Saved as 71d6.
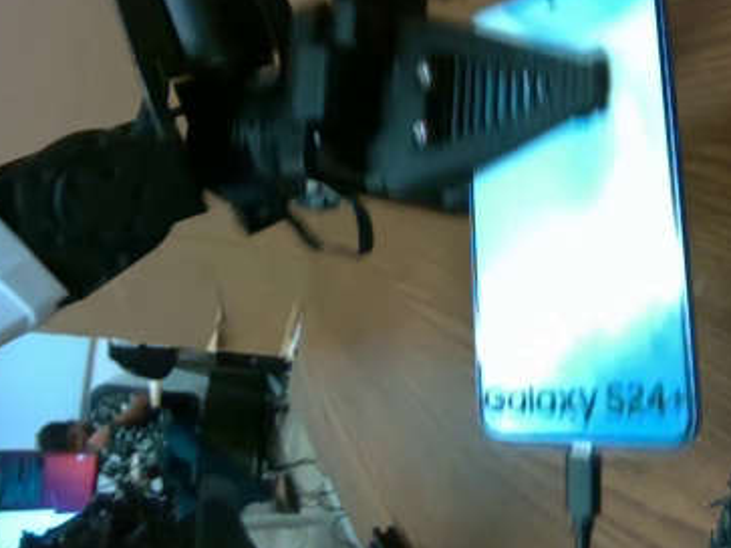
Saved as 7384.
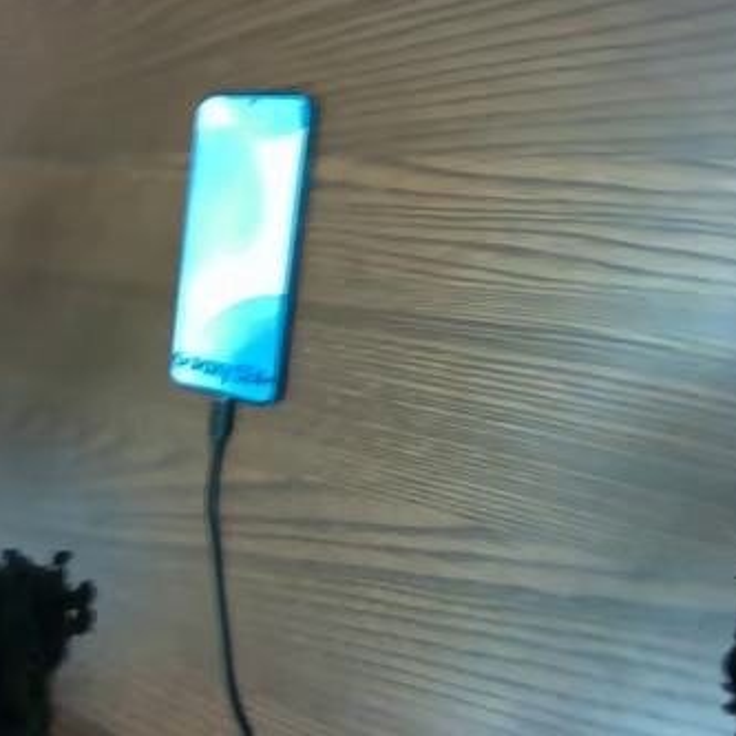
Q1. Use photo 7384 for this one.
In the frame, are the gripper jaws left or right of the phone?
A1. Right.

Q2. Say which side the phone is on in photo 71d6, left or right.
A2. Right.

